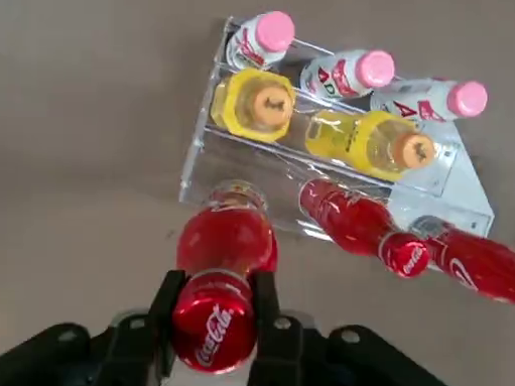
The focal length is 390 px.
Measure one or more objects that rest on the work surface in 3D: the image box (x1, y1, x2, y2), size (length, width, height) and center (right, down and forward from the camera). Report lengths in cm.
- white plastic object: [299, 49, 395, 100]; [5.7, 5.0, 19.9]; [10.0, -14.8, 50.4] cm

